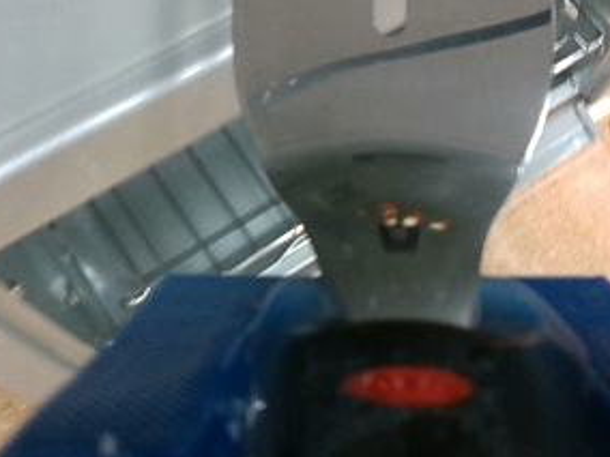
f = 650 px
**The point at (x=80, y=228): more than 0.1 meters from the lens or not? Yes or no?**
yes

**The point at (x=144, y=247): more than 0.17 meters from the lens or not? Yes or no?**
yes

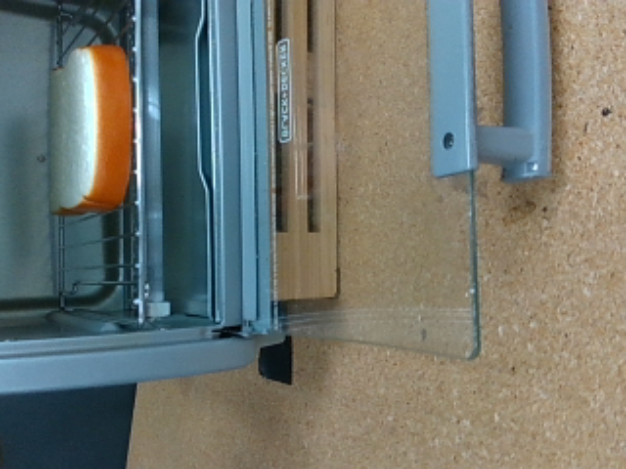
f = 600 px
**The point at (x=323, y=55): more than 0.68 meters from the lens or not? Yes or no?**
no

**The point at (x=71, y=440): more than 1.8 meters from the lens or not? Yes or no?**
no

